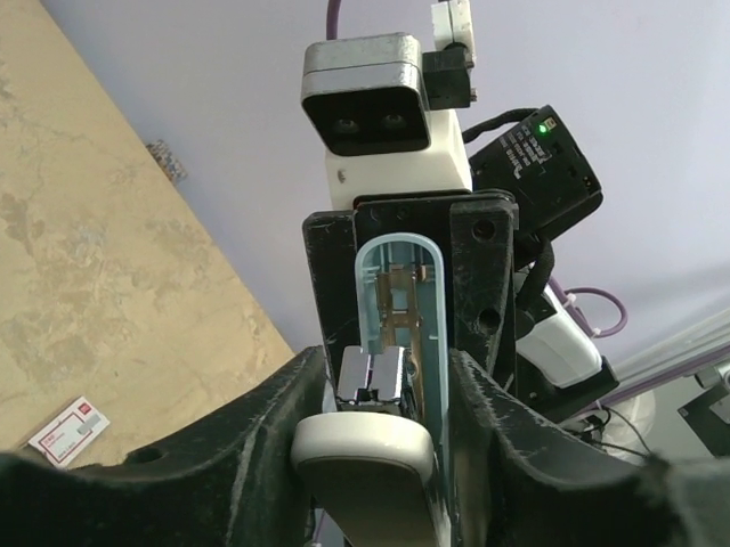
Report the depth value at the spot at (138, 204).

approx. 735 mm

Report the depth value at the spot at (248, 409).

approx. 96 mm

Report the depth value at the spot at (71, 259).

approx. 591 mm

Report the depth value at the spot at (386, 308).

approx. 159 mm

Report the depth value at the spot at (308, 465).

approx. 98 mm

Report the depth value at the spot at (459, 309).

approx. 174 mm

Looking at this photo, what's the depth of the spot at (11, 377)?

approx. 472 mm

